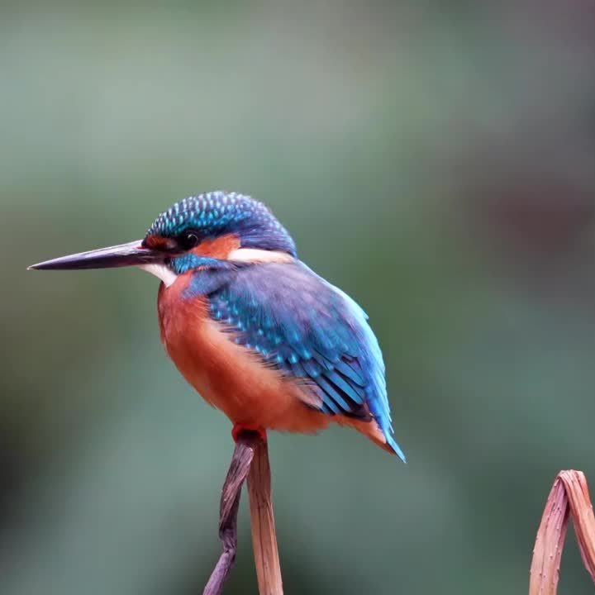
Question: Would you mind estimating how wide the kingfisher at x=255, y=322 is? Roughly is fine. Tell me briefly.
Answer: The kingfisher at x=255, y=322 is approximately 5 cm in width.

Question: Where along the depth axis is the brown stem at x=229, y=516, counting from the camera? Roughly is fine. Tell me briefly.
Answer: The brown stem at x=229, y=516 has a depth from the camera of 47 cm.

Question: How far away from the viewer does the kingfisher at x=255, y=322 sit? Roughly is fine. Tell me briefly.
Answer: The kingfisher at x=255, y=322 lies at roughly 53 cm from the camera.

